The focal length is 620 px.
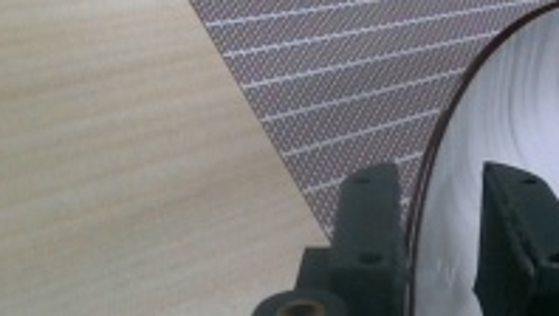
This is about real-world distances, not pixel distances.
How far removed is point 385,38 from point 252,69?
2.07 inches

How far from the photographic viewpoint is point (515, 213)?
3.16 inches

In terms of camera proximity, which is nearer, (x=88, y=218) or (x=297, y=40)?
(x=88, y=218)

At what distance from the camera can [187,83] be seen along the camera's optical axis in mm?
183

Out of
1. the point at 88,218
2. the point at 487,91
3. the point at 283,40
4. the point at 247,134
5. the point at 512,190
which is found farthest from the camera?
the point at 283,40

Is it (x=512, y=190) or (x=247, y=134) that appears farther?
(x=247, y=134)

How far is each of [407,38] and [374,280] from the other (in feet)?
0.52

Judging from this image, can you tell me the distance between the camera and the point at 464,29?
227 mm

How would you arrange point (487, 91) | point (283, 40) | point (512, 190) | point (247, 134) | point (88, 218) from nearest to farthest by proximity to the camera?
point (512, 190) < point (487, 91) < point (88, 218) < point (247, 134) < point (283, 40)

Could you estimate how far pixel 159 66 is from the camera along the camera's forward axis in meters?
0.18

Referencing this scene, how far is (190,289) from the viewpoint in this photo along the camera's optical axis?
0.485 ft

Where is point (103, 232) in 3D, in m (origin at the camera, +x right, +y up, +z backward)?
(-0.040, -0.018, -0.152)

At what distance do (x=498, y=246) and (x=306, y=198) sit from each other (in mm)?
91

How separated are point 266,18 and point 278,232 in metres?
0.08

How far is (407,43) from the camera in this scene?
8.46 inches

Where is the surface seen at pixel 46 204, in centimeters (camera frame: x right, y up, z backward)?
(-5.3, -1.1, -15.3)

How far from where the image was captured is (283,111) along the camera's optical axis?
184mm

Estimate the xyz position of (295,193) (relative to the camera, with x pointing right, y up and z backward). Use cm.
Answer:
(0.5, -1.0, -16.9)

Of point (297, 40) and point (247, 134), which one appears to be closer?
point (247, 134)

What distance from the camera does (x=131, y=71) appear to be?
0.591ft

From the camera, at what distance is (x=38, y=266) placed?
144mm

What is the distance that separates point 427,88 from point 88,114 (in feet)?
0.35

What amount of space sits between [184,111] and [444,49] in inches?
3.88
